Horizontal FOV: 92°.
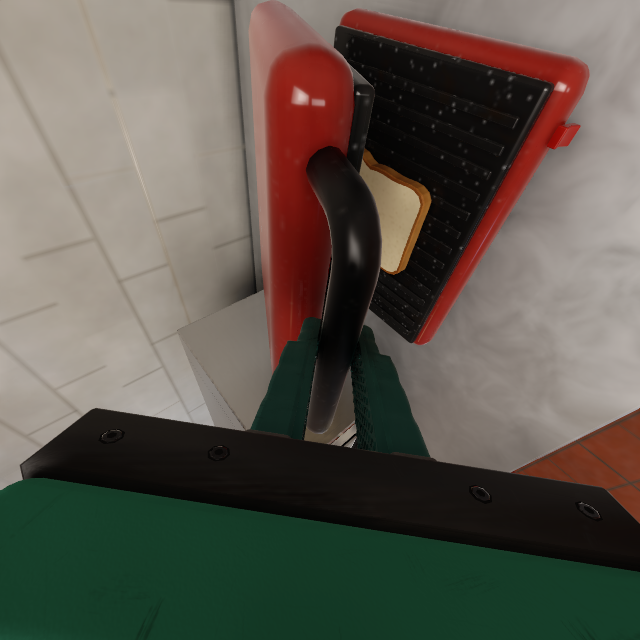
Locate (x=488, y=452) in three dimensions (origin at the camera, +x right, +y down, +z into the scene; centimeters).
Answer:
(24.9, 19.6, 45.5)

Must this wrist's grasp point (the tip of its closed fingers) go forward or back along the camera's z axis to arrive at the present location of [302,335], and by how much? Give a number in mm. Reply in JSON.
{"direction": "back", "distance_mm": 37}

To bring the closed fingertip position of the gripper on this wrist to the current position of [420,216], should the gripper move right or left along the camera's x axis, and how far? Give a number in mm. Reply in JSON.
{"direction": "right", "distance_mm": 83}

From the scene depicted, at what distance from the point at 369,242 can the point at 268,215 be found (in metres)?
0.09

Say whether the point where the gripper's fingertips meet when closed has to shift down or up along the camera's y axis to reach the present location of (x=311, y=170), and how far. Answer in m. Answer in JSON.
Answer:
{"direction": "up", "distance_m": 0.083}

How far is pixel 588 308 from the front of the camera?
10.93 inches

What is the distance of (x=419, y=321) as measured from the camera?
36.8cm

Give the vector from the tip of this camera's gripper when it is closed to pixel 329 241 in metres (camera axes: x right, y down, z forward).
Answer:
(-0.005, -0.062, -0.013)

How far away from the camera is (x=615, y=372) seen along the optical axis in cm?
28.4

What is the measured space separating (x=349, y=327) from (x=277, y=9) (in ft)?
0.75

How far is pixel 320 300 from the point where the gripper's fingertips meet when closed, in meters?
0.04

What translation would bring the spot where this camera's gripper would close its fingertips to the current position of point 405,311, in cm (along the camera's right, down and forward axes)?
(9.5, -2.2, 17.1)

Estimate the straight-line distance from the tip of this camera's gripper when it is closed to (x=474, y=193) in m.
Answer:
0.17

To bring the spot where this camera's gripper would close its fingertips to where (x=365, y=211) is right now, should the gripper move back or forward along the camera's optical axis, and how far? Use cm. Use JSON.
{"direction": "back", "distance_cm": 8.4}

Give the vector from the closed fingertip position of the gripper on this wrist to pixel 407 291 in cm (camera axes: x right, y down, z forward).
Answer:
(9.1, -4.5, 15.0)

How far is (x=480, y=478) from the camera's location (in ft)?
0.24

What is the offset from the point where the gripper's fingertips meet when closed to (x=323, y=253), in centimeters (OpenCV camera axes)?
(-0.8, -5.5, -1.0)

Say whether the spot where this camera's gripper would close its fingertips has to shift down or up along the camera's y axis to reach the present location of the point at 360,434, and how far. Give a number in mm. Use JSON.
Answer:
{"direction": "down", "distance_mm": 35}

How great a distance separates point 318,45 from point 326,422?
228 millimetres

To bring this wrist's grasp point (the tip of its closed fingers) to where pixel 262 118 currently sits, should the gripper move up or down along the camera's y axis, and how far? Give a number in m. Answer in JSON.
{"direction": "up", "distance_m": 0.117}
